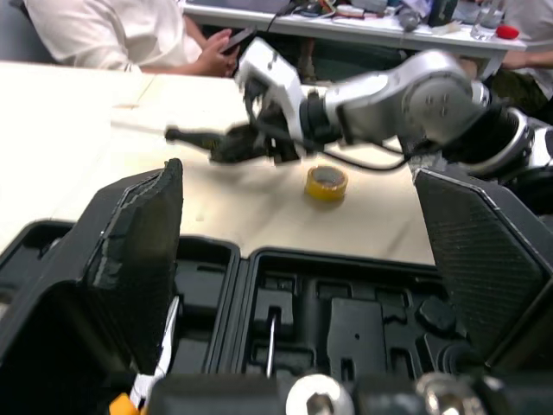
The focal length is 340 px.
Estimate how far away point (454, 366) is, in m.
0.233
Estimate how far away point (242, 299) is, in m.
0.256
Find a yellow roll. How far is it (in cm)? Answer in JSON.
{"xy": [327, 182], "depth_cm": 38.3}
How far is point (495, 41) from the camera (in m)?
1.026
